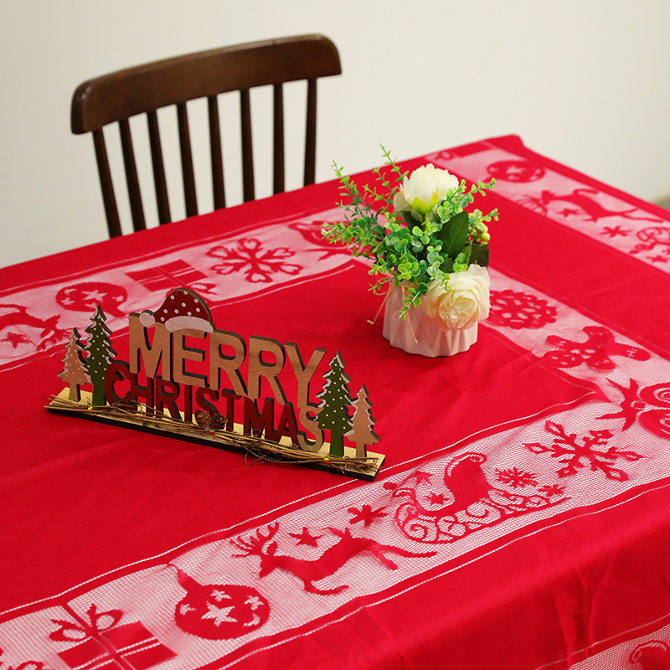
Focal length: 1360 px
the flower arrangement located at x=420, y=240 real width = 0.6 ft
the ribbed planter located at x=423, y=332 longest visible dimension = 0.3 ft
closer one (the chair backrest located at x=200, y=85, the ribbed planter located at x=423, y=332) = the ribbed planter
